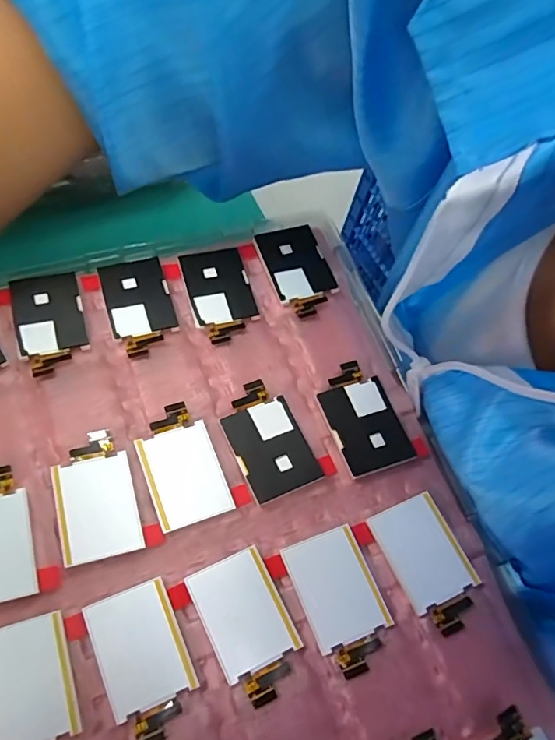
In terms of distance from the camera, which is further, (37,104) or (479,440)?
(37,104)

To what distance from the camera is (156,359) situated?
0.249 m

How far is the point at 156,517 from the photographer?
0.208 m

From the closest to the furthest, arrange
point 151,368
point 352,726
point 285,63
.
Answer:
point 352,726 → point 285,63 → point 151,368

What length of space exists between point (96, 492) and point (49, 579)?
0.138 ft

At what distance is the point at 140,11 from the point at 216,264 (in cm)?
11.1

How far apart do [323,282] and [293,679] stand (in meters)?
0.201

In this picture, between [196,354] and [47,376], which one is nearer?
[47,376]

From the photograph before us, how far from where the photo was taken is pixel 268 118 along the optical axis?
243 mm

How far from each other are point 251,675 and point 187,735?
0.111ft

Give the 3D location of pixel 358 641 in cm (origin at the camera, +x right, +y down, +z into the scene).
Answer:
(3.3, 11.9, 19.4)

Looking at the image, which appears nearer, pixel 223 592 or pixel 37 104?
pixel 223 592

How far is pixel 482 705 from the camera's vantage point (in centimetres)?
19.1

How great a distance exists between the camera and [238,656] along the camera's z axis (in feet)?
0.603

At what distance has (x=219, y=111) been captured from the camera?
23.0 cm

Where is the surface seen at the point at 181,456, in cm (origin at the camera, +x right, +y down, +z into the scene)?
(-4.8, 4.5, 22.3)

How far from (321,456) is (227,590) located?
78 mm

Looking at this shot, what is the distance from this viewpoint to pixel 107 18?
20.3cm

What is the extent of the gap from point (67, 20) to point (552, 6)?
0.549ft

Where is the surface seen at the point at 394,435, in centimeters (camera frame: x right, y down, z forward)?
(5.5, 3.7, 24.5)

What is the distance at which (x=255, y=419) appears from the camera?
9.33 inches

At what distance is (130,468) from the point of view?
0.216 m

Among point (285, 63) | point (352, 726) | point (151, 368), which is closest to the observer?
point (352, 726)
